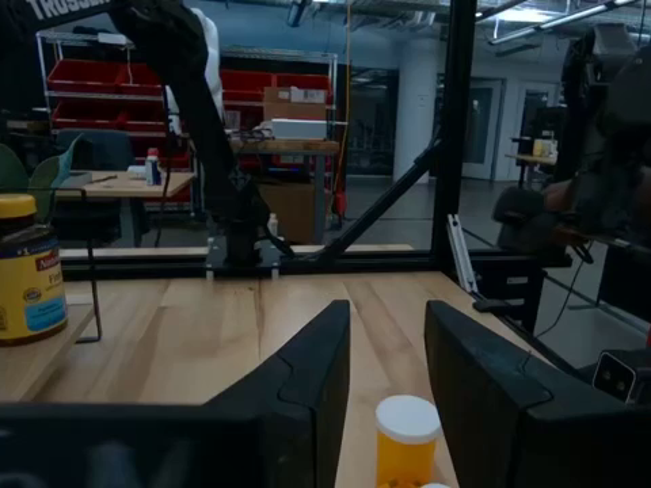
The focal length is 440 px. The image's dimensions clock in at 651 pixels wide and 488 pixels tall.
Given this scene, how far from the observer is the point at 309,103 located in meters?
3.095

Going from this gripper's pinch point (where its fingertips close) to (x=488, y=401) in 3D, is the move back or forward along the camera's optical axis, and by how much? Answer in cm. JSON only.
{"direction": "back", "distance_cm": 4.1}

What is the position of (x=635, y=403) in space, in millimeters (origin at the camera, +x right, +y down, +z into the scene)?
(294, 151, 392)

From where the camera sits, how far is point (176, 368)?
18.96 inches

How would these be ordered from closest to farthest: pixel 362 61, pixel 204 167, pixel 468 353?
pixel 468 353 → pixel 204 167 → pixel 362 61

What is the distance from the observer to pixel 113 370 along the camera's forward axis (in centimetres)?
47.4

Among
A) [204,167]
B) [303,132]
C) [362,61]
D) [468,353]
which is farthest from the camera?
[362,61]

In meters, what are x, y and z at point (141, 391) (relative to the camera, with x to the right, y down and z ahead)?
(-0.179, 0.144, 0.439)

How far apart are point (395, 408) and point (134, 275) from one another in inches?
23.19

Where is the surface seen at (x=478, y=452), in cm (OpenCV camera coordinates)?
(2.6, 3.6, 7.2)

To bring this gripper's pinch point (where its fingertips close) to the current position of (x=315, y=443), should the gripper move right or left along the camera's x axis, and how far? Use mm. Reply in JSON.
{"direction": "left", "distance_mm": 19}

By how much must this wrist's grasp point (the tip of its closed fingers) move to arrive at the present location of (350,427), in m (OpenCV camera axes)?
(0.005, 0.143, 0.278)

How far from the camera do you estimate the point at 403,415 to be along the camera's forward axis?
0.946ft

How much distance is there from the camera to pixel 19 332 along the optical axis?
42.7 centimetres

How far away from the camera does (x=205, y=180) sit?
692 millimetres

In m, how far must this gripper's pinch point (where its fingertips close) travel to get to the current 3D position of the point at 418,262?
0.729

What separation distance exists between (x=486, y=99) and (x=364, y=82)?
138.6 centimetres

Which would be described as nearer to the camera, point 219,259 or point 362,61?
point 219,259

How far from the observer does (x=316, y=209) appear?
2973 millimetres

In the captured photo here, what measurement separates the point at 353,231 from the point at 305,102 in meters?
2.489

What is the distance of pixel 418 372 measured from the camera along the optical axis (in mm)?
479

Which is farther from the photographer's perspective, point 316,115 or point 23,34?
point 316,115

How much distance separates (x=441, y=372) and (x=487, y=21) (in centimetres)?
545.5

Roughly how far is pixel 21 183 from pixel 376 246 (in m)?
0.587

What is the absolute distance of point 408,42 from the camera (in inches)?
193.98

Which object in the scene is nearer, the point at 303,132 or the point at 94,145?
the point at 303,132

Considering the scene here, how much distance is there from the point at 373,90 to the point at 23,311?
197.38 inches
